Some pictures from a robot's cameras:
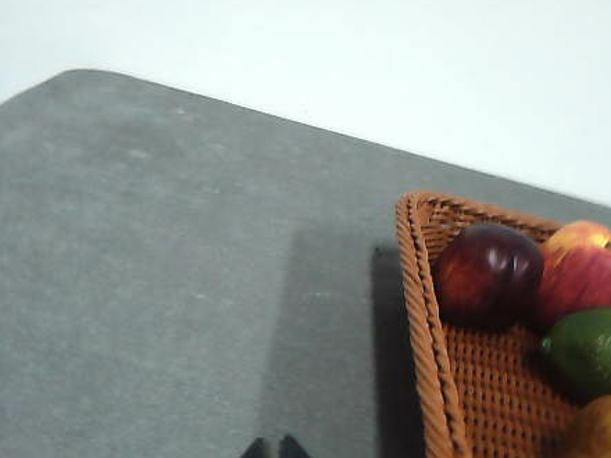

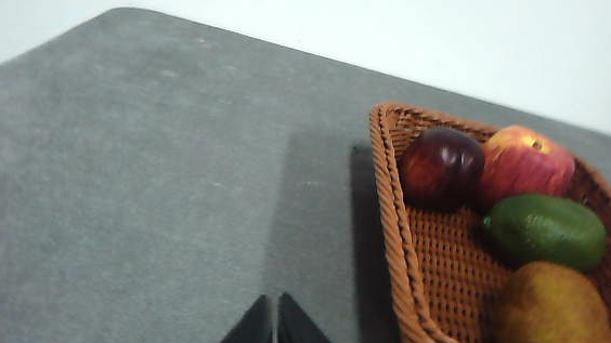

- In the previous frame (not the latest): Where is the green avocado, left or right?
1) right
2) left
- 1
